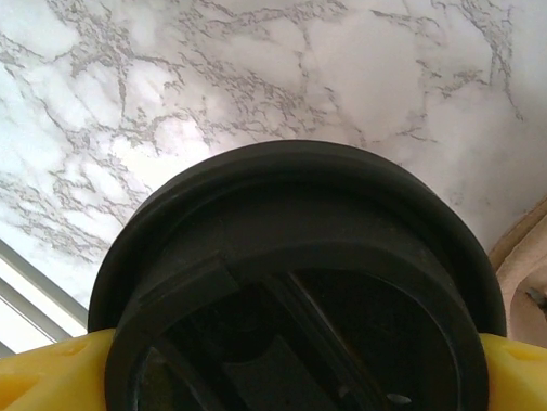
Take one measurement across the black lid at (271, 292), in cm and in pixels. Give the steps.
True size ≈ 8.5 cm
Edge pixels: (93, 292), (497, 292)
Size in the image = 497 − 93 = 404 px
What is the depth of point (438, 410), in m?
0.08
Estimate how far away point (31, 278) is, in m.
0.21
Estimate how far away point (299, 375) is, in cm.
8.1
